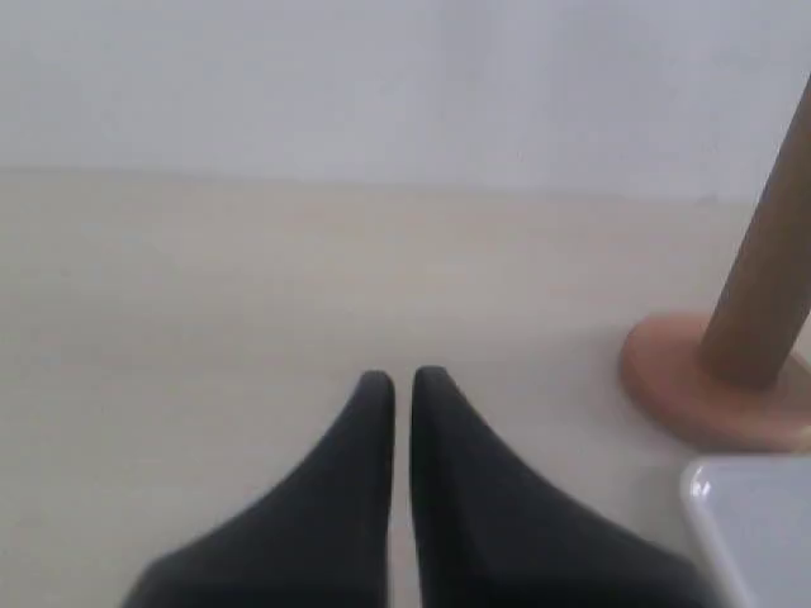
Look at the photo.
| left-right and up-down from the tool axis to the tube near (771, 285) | 8.5 inches to the right, 2.5 inches down |
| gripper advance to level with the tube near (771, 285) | 9.7 inches |
